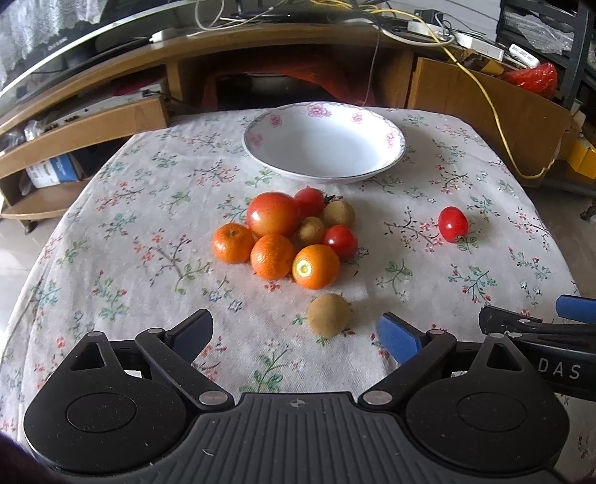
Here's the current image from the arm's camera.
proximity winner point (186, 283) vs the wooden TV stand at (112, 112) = Point (186, 283)
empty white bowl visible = Yes
